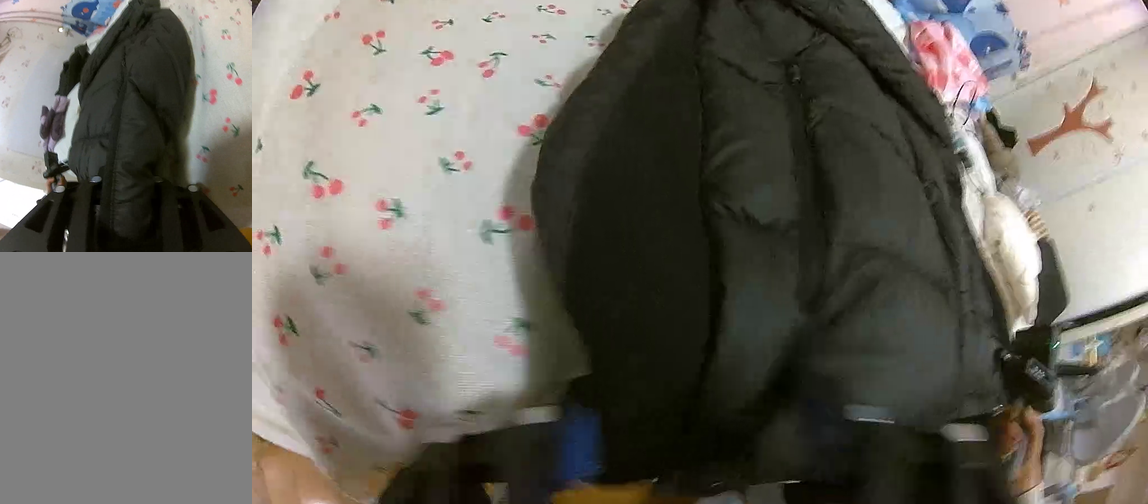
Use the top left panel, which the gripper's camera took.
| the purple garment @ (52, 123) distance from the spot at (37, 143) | 44.7 cm |
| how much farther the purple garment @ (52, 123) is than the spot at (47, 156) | 24.5 cm |
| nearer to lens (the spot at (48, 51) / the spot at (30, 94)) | The spot at (30, 94) |
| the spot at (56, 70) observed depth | 113.0 cm |
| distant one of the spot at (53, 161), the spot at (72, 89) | The spot at (72, 89) |
